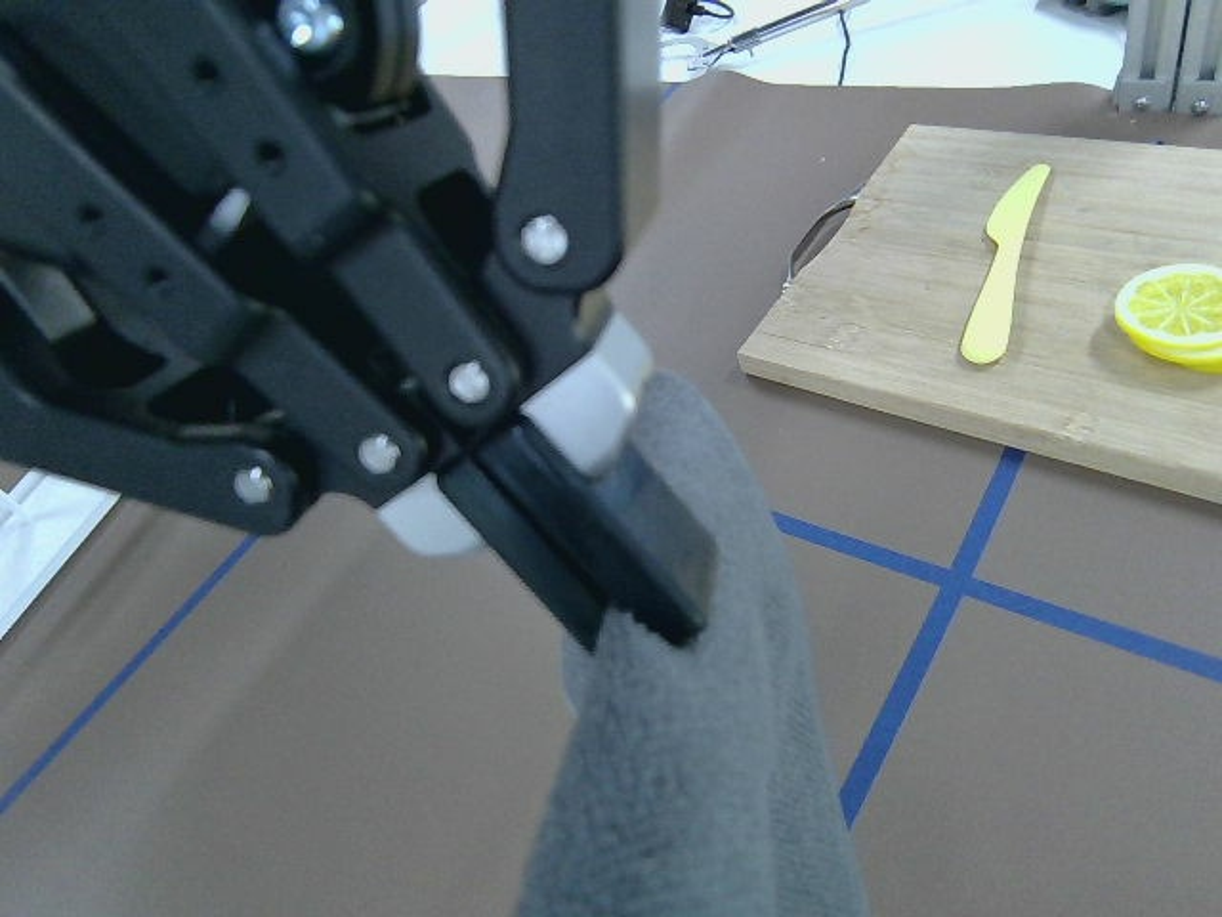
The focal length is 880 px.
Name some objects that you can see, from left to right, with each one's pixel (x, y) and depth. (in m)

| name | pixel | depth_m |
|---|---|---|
| wooden cutting board | [875, 321] | 0.503 |
| yellow knife | [986, 335] | 0.464 |
| lemon slice | [1173, 312] | 0.419 |

